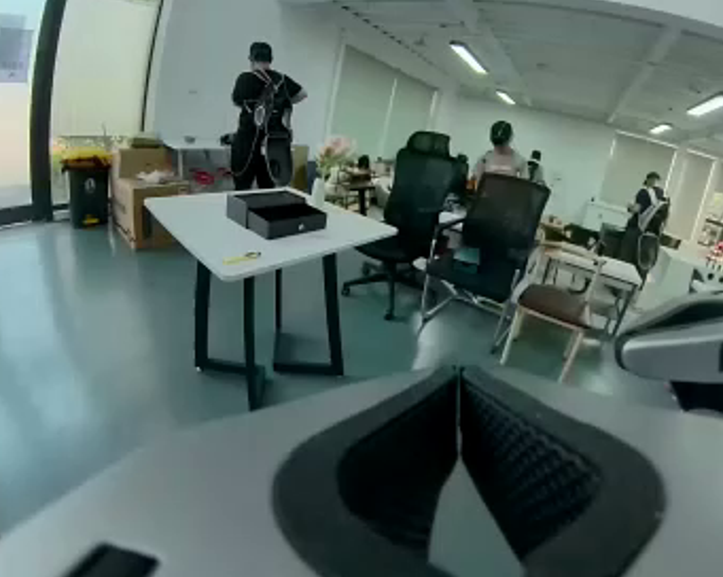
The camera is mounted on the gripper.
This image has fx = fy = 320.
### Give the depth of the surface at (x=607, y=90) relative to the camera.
3118 millimeters

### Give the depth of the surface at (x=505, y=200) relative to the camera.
1808 millimeters

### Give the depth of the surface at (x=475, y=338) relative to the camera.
1973 millimeters

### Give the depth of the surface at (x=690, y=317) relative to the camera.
152 millimeters

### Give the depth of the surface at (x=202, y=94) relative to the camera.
2861 millimeters

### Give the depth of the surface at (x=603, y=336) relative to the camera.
2057 millimeters

